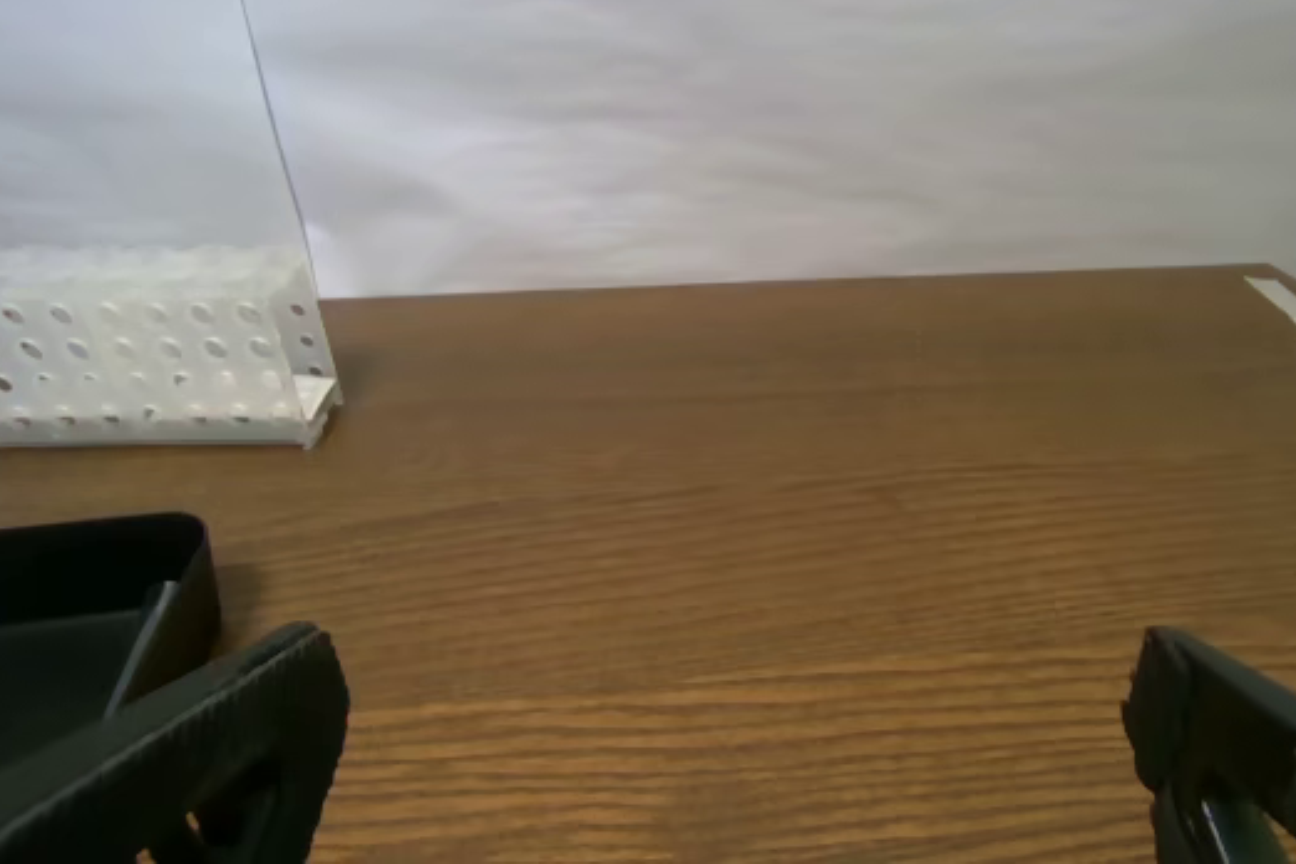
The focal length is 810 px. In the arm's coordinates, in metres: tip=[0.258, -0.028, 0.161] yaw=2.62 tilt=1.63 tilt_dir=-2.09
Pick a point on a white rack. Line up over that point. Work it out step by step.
White rack: pixel (117, 346)
Where the gripper would land: below the image
Error right in the image ≈ -0.329 m
Error up in the image ≈ 0.278 m
Image right, in the arm's axes = (cos(yaw), sin(yaw)) = (cos(2.62), sin(2.62)) = (-0.867, 0.498)
Image up, in the arm's axes = (-sin(yaw), cos(yaw)) = (-0.498, -0.867)
Move = error right × image right + error up × image up = -0.329 × (-0.867, 0.498) + 0.278 × (-0.498, -0.867) = (0.147, -0.405) m
Goal = tip + move = (0.258, -0.028) + (0.147, -0.405) = (0.405, -0.433) m
Distance to move = √(0.147² + (-0.405)²) = 0.431 m
Lined up already (within 0.02 m)? 0.431 ≥ 0.02, so no
